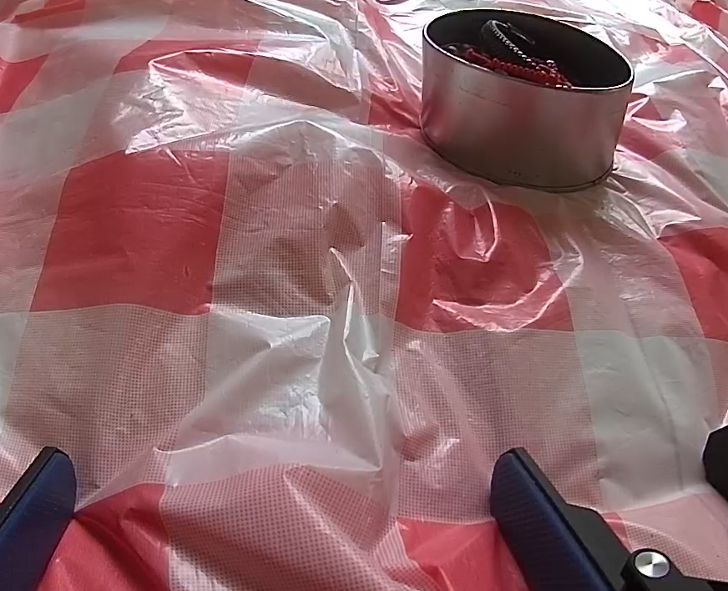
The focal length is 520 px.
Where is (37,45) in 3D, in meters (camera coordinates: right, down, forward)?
(-0.175, -0.144, 0.220)

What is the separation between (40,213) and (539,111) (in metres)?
0.183

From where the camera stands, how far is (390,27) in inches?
11.56

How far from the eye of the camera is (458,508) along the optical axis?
4.19 inches

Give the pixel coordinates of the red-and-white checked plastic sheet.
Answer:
[135, 235]

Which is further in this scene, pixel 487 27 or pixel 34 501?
pixel 487 27

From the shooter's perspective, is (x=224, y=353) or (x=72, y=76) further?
(x=72, y=76)

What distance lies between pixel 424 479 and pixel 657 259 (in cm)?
13.1

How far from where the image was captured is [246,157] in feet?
0.505

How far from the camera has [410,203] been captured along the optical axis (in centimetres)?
16.8

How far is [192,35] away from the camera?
22.4 centimetres

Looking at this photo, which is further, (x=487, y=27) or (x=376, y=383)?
(x=487, y=27)

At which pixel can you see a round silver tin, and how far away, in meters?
(526,118), 0.188 meters

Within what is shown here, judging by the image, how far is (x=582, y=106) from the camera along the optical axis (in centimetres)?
18.2

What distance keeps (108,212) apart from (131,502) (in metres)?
0.086

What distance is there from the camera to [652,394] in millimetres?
134

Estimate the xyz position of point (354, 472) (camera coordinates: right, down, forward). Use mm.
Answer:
(-1, 35, 98)

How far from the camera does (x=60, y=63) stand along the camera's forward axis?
0.202 metres

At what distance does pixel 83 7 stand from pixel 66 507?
29.2 centimetres
